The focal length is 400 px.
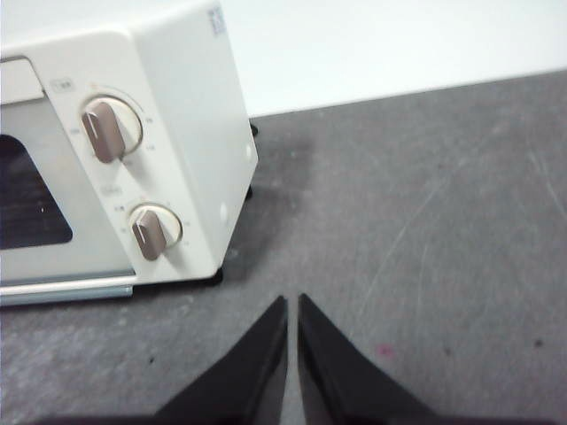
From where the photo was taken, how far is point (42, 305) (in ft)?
1.16

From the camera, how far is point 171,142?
0.802ft

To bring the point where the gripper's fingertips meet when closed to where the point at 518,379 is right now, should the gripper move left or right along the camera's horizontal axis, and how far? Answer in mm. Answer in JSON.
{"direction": "right", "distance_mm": 126}

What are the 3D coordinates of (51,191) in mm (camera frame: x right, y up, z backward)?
(-162, 13, -273)

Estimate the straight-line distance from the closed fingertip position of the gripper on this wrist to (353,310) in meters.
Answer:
0.17

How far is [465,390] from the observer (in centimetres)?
22.3

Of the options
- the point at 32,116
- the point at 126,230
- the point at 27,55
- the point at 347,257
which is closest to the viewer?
the point at 27,55

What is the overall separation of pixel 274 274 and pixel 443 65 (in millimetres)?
500

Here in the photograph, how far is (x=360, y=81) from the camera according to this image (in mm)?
672

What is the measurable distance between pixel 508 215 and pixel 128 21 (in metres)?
0.33

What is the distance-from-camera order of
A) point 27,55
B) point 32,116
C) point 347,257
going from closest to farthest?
point 27,55 → point 32,116 → point 347,257

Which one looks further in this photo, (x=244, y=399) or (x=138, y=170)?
(x=138, y=170)

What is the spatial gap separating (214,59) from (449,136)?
308 mm

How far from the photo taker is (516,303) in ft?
0.88

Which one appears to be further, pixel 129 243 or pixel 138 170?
pixel 129 243

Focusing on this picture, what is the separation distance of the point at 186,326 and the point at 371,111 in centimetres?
46.7

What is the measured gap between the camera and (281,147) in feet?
1.88

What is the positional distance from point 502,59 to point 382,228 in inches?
17.84

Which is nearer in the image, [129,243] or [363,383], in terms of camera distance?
[363,383]

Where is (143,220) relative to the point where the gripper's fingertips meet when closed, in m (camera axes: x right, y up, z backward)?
(-0.097, 0.023, -0.137)

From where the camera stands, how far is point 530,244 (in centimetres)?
31.3

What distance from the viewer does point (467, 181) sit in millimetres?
407

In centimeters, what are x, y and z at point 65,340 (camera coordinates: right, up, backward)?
(-17.4, -10.0, -31.1)

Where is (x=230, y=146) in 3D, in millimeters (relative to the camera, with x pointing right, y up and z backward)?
(-56, 60, -371)

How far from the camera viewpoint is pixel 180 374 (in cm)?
26.5

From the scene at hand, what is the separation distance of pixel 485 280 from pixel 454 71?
1.553 ft

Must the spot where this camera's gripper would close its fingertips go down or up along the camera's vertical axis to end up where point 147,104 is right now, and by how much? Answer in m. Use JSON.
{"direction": "up", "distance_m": 0.092}
